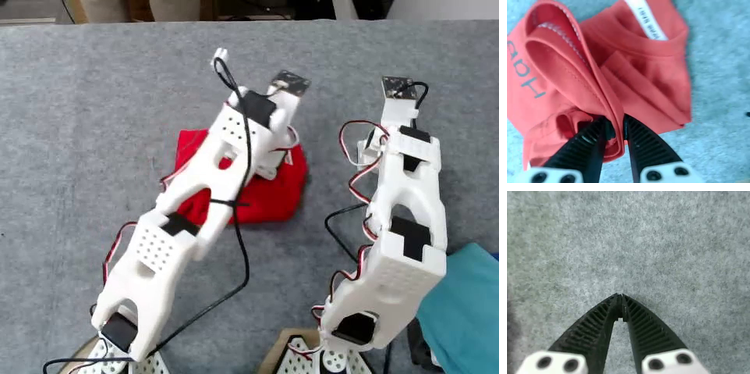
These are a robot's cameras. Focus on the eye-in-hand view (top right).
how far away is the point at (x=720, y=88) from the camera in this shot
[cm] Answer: 17.3 cm
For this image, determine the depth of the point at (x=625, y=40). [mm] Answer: 155 mm
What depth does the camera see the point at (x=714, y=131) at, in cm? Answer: 19.1 cm
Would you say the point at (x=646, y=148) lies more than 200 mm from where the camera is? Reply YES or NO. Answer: NO
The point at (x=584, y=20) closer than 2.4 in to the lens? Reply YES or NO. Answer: NO
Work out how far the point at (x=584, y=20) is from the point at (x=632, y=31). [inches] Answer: 1.7 in
